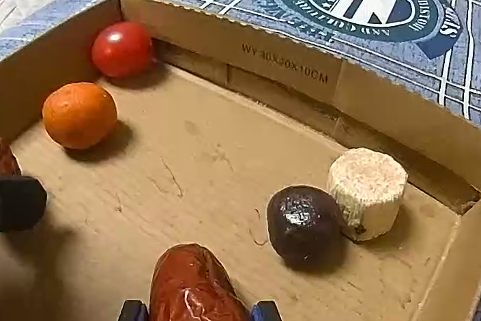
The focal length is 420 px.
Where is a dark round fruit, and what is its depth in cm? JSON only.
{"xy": [303, 222], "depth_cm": 12.9}
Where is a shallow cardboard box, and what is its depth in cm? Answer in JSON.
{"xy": [266, 56], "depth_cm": 16.9}
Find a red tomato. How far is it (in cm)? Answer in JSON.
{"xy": [122, 49], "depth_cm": 19.1}
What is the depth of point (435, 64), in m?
0.20
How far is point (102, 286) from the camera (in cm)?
14.0
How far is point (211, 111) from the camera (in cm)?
18.8
